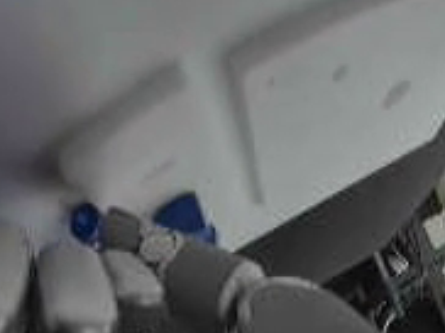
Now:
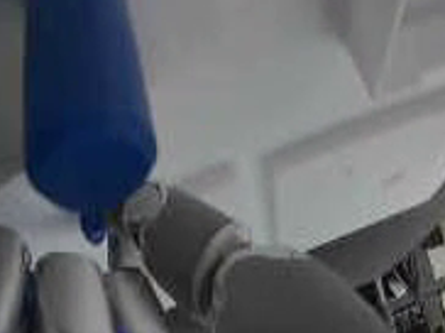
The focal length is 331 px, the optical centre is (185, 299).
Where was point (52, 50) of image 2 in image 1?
moved
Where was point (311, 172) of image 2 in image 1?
[292, 73]
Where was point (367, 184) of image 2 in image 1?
[365, 102]
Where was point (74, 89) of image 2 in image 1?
moved
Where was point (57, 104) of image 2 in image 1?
moved
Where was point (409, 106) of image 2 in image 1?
out of view
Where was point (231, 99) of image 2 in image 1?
out of view
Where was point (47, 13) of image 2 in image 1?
moved
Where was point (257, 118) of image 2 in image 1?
out of view
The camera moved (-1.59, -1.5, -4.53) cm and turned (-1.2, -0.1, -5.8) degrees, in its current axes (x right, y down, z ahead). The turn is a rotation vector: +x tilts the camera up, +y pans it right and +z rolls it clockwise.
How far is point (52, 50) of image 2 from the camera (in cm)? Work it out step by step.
Same point in image 1: it moved, so can't triangulate
Depth ~ 3.5 cm
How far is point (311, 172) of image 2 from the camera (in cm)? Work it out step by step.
Same point in image 1: (292, 73)
Lens distortion: too large to triangulate
Depth ~ 15.3 cm
